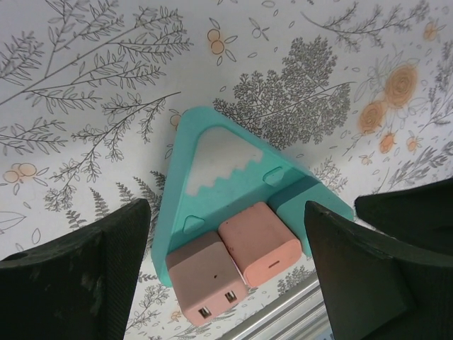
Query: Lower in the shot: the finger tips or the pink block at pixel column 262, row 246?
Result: The pink block at pixel column 262, row 246 is lower in the shot.
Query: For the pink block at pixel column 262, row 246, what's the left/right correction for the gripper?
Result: Maybe 2.3 cm right.
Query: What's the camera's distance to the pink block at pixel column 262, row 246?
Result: 17.5 cm.
